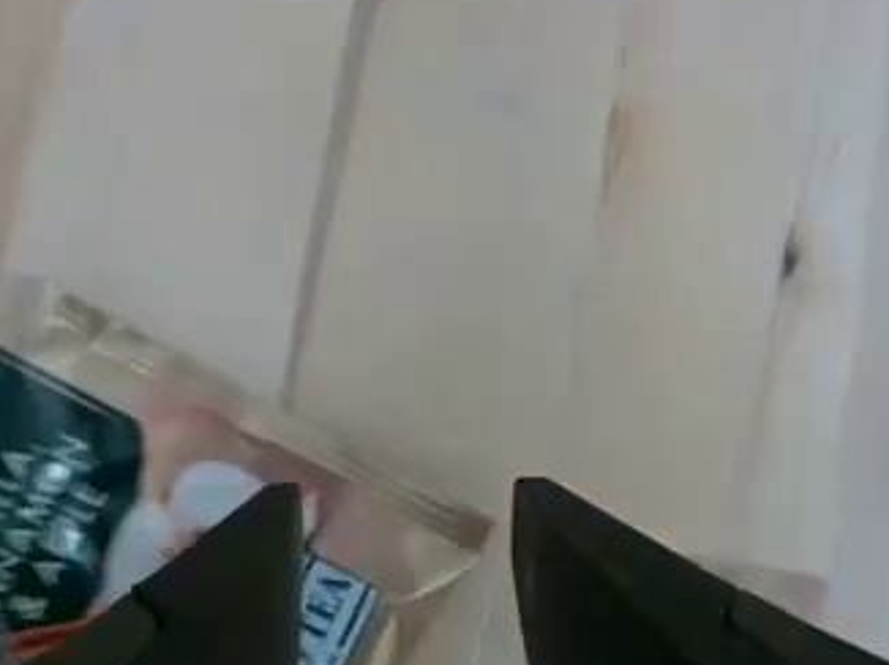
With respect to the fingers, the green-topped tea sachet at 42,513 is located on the left.
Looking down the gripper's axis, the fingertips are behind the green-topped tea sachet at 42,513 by 1 cm.
